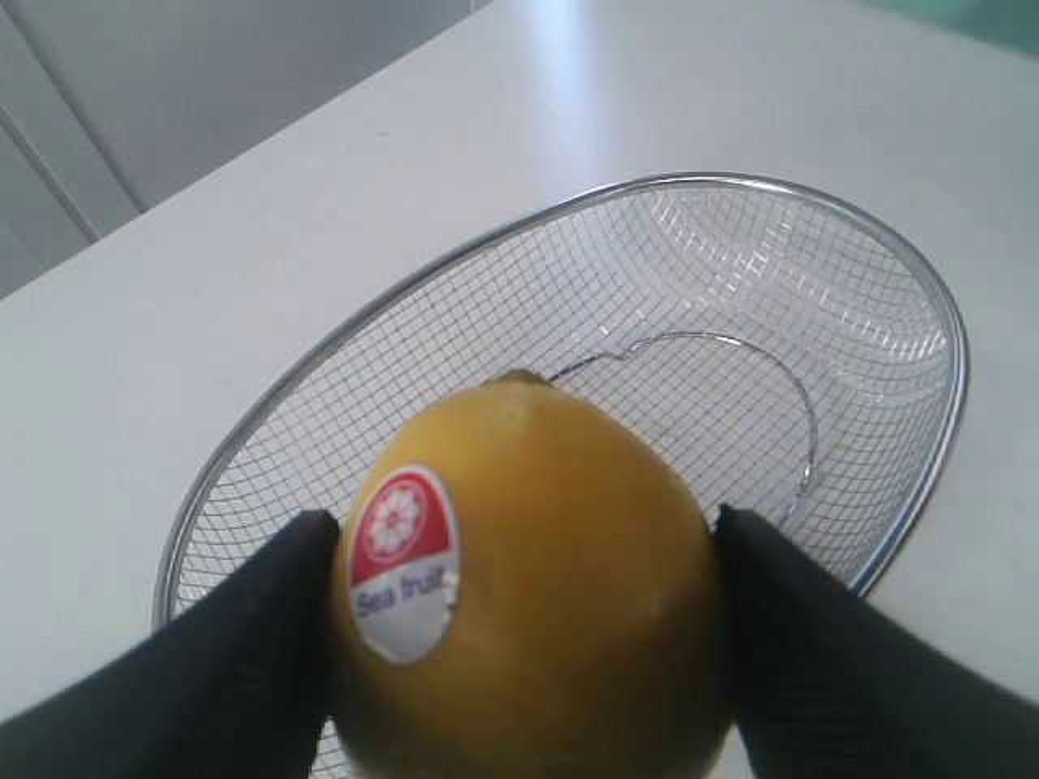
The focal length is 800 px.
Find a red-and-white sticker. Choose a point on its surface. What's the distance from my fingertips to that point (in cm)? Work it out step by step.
Where the fingertips would meet: pixel (528, 566), depth ≈ 12.0 cm
Red-and-white sticker: pixel (403, 560), depth ≈ 9.4 cm
Forward = object depth − fingertip depth = 9.4 − 12.0 = -2.6 cm
Right of the fingertips ≈ -1.5 cm
Down from the fingertips ≈ -0.7 cm
Distance = √(forward² + right² + down²) = √((-2.6)² + (-1.5)² + (-0.7)²) = 3.1 cm
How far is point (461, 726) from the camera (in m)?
0.087
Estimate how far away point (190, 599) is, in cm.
26.8
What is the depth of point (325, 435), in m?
0.336
